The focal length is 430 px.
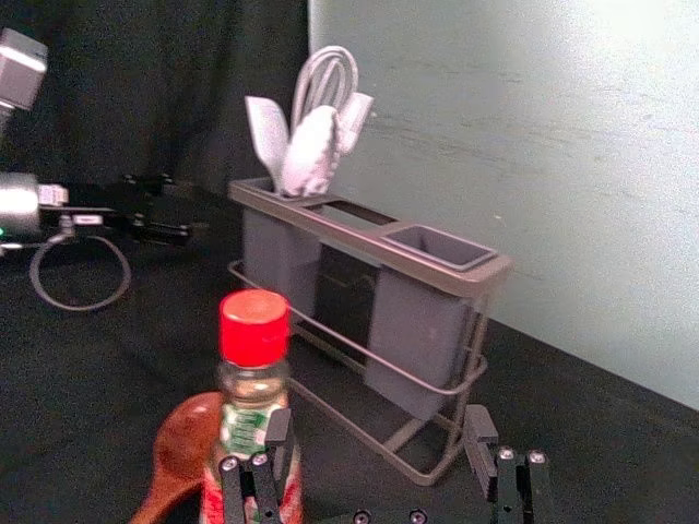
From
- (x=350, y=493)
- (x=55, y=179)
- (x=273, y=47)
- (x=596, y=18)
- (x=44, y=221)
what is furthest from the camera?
(x=273, y=47)

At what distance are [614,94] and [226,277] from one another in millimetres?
619

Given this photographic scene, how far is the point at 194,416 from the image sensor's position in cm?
31.4

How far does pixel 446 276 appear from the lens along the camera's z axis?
0.25 meters

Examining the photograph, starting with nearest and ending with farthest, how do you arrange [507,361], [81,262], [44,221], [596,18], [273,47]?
[44,221], [507,361], [81,262], [596,18], [273,47]

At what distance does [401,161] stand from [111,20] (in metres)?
0.59

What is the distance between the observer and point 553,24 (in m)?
0.66

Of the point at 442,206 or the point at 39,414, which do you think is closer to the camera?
the point at 39,414

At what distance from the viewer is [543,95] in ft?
2.29

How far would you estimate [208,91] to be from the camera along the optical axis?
0.91 metres

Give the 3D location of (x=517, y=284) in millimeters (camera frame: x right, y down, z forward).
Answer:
(317, 40, 809)

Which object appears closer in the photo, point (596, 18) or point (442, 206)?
point (596, 18)

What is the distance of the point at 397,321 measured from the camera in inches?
11.50

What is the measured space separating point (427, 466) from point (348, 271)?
341 millimetres

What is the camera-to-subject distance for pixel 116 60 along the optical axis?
0.77 metres

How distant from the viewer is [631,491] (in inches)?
12.92

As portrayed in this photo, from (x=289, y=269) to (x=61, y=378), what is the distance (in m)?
0.22

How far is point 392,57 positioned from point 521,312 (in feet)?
1.85

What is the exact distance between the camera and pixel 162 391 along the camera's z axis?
1.192 ft

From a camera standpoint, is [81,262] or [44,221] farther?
[81,262]

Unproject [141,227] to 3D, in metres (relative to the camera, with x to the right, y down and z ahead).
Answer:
(-0.204, -0.035, 0.421)

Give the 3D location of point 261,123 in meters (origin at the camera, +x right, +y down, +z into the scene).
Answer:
(-0.075, -0.121, 0.372)

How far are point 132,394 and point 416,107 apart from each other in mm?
721
